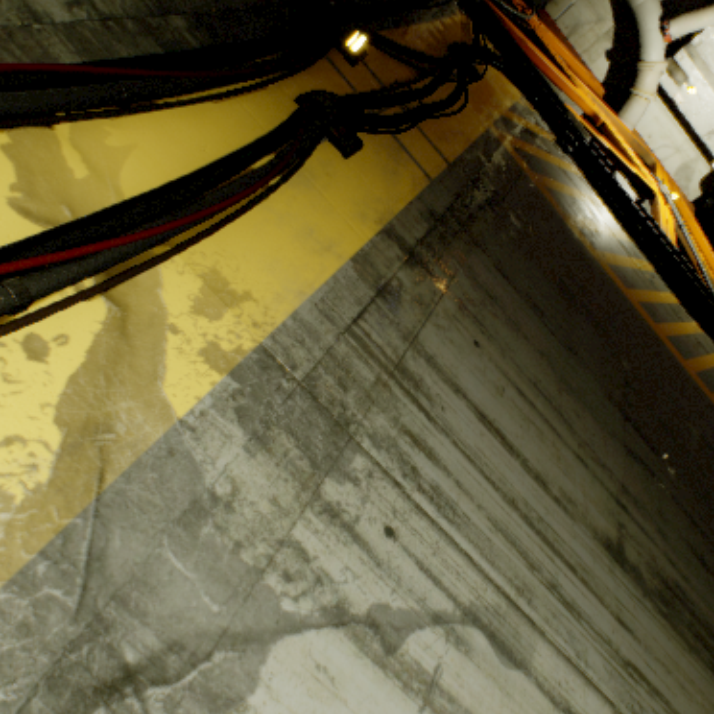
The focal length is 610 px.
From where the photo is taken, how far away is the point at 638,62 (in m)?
10.6

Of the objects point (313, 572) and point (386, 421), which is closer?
point (313, 572)

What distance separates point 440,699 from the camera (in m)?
2.00

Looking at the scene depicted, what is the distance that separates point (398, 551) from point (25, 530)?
1.17 metres

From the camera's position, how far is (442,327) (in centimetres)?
312

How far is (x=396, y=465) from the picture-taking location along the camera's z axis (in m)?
2.40

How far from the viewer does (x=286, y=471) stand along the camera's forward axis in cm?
205

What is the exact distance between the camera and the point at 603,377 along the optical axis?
166 inches

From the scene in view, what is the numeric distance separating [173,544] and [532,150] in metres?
5.34

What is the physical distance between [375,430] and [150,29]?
2.00 metres

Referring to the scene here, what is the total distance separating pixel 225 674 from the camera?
1.62 metres

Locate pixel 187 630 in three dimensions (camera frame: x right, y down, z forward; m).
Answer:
(-0.41, 0.68, 1.62)

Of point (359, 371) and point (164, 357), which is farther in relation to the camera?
point (359, 371)

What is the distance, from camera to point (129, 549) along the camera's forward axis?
5.34 ft

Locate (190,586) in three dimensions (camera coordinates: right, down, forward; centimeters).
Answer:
(-42, 59, 168)

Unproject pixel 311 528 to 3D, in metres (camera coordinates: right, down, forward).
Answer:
(-0.13, 0.54, 2.01)

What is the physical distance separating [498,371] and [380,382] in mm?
955

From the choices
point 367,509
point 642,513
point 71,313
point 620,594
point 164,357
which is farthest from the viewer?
point 642,513

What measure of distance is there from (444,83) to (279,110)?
232 cm

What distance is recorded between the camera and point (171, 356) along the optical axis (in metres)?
1.99

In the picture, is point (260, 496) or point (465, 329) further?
point (465, 329)

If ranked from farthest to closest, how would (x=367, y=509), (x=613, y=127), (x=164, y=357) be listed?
(x=613, y=127)
(x=367, y=509)
(x=164, y=357)

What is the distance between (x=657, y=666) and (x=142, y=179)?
313 centimetres
